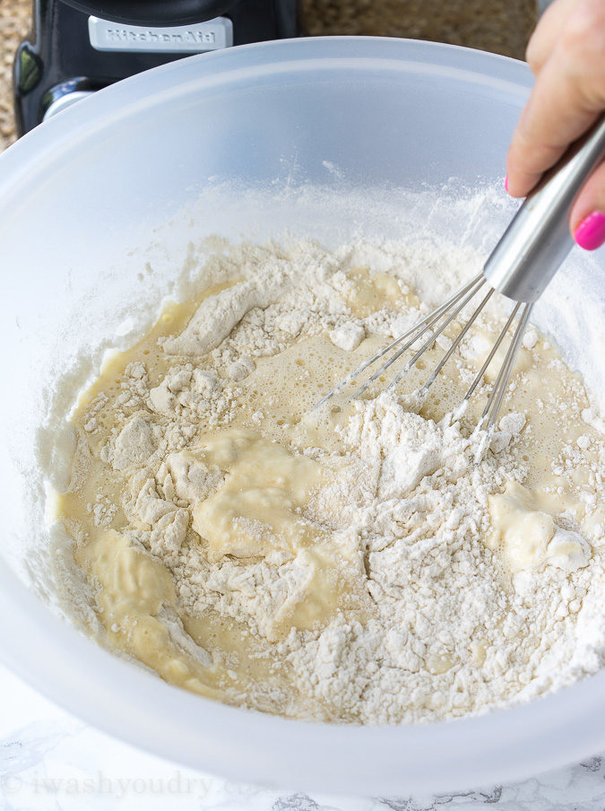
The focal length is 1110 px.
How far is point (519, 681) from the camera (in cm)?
34.0
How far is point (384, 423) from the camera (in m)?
0.384
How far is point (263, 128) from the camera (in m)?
0.413
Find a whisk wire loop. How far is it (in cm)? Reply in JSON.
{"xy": [436, 331], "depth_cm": 40.3}
